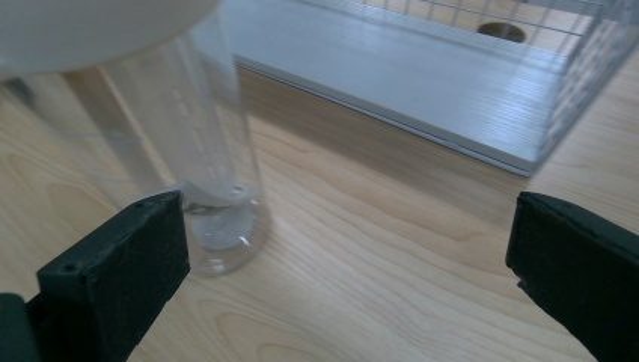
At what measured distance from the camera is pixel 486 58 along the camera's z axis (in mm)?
303

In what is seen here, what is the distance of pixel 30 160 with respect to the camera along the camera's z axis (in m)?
0.265

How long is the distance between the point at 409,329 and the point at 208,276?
0.121 metres

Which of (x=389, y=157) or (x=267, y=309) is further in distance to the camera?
(x=389, y=157)

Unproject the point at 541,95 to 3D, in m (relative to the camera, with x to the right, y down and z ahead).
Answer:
(0.186, -0.071, 0.269)

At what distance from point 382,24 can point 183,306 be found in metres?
0.320

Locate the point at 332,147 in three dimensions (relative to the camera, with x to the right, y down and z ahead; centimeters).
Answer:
(1.1, -2.7, 25.9)

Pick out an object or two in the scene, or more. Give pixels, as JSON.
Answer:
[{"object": "cup", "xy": [204, 174]}]

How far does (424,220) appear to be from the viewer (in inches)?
8.50

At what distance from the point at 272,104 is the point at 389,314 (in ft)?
0.650

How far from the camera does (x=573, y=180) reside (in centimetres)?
22.8

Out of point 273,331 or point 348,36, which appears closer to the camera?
point 273,331

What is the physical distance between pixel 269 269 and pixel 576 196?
0.211 metres

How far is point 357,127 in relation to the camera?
0.270 metres

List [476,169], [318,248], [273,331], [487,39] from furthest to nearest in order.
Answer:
1. [487,39]
2. [476,169]
3. [318,248]
4. [273,331]

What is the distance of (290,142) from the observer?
0.866 feet

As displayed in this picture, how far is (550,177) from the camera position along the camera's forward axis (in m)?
0.231

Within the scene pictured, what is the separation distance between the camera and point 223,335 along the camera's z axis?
0.588ft
